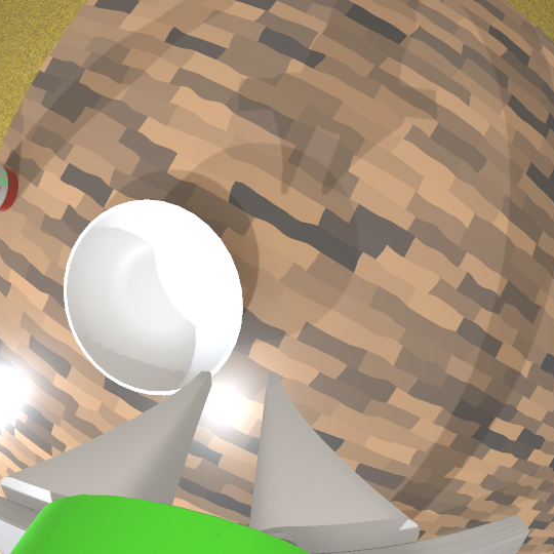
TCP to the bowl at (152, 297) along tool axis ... 12.4 centimeters
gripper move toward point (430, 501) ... right by 17.0 centimeters, down by 22.2 centimeters and forward by 12.1 centimeters
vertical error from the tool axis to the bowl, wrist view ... up by 0.6 centimeters
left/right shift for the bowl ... left by 8.5 centimeters
